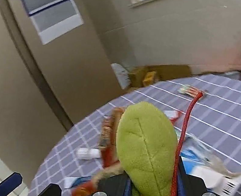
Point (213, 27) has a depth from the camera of 38.3 in.
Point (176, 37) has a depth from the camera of 47.5 in.
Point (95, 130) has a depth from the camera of 17.5 in.
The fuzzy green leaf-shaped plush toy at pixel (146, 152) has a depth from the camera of 3.7 in.
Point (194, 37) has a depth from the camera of 43.6 in.
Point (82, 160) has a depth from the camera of 14.5 in.
